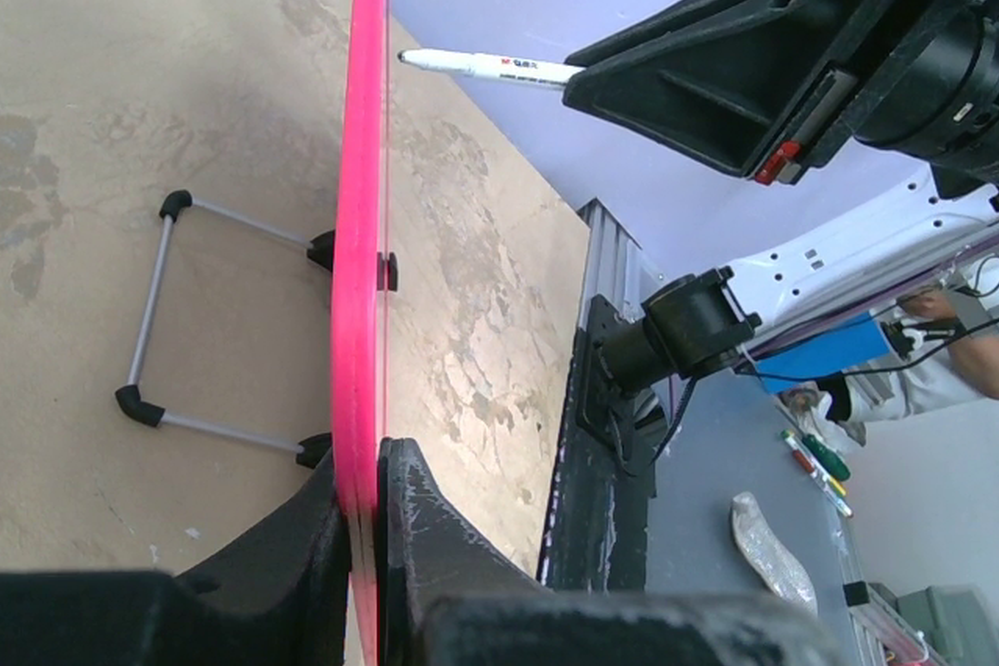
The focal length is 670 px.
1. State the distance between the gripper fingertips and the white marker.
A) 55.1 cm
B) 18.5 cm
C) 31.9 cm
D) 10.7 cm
B)
